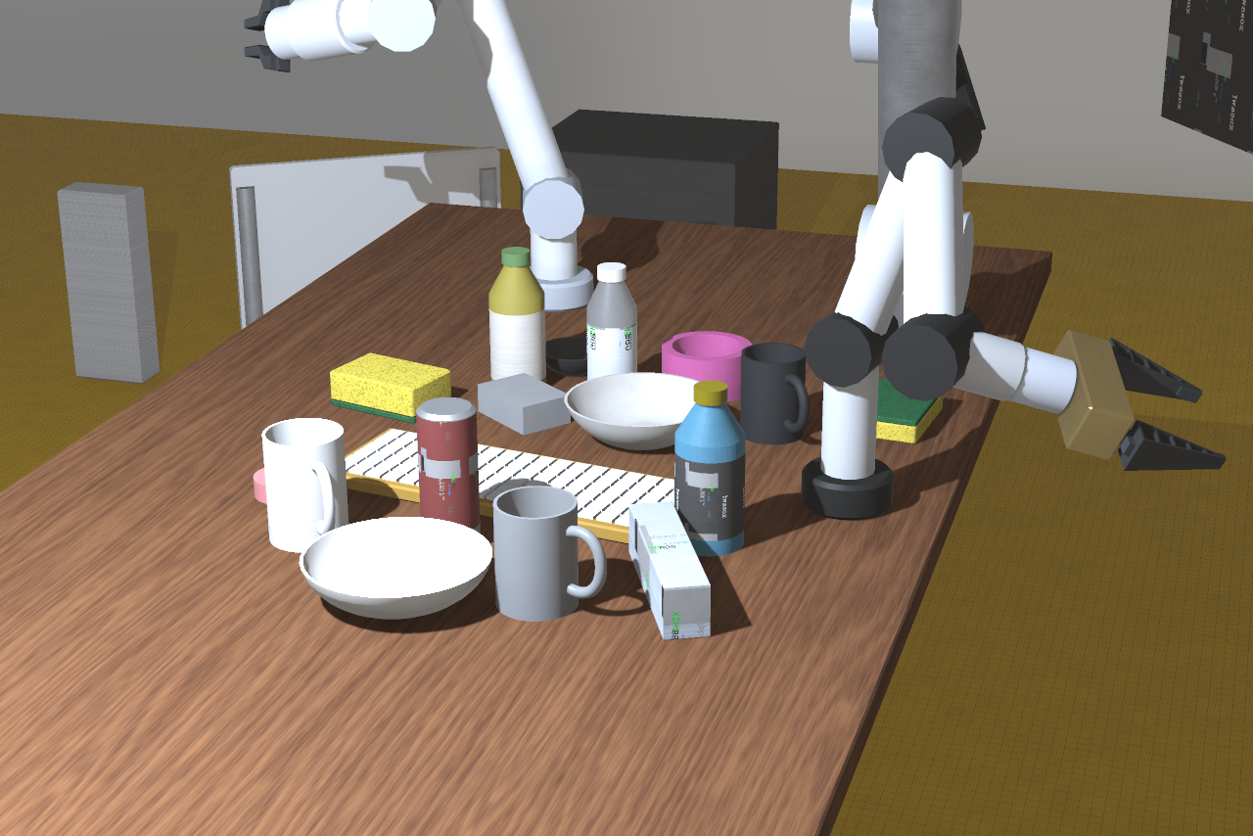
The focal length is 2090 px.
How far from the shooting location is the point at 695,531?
1.861 metres

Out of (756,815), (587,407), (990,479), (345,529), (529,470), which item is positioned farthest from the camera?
(990,479)

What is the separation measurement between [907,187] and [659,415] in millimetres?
480

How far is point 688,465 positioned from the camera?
6.045 ft

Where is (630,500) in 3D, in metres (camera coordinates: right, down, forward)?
(0.004, 0.077, 1.941)

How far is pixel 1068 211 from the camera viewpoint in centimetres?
609.8

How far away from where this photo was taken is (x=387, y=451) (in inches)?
81.04

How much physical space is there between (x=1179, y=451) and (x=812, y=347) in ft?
1.147

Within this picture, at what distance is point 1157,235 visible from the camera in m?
5.866

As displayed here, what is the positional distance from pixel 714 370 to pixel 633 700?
658 mm

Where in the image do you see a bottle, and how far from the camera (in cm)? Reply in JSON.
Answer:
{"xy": [611, 324], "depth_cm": 218.4}

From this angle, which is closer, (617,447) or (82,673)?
(82,673)

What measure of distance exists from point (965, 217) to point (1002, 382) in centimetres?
62.7

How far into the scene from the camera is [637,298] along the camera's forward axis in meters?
2.569

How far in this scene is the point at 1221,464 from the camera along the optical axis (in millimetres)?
1745

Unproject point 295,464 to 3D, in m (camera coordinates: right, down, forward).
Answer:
(-0.292, 0.041, 1.846)

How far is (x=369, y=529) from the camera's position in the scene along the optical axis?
1.841m

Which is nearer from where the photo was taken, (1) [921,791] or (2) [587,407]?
(2) [587,407]
